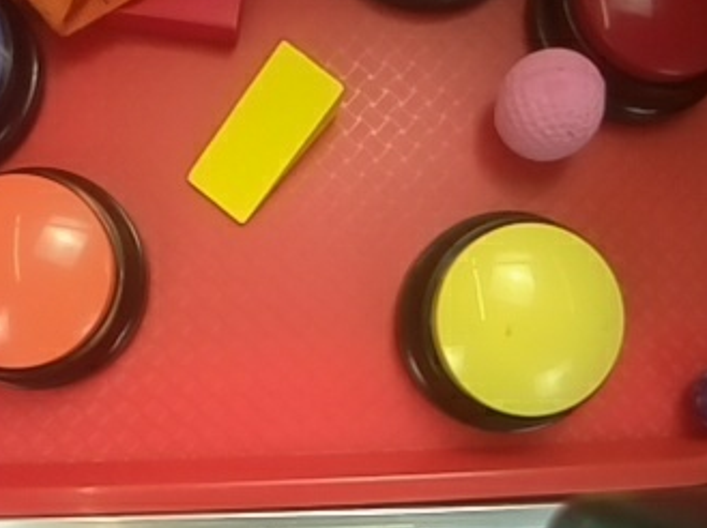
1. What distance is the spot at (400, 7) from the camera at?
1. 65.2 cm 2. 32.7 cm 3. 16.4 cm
2
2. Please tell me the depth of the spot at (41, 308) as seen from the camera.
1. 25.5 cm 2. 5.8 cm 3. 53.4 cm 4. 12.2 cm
1
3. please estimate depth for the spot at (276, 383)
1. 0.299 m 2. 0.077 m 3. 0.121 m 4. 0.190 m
1
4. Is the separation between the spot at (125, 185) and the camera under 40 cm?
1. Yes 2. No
1
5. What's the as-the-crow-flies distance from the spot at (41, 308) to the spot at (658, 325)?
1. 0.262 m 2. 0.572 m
1
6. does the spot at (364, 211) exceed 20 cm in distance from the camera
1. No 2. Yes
2
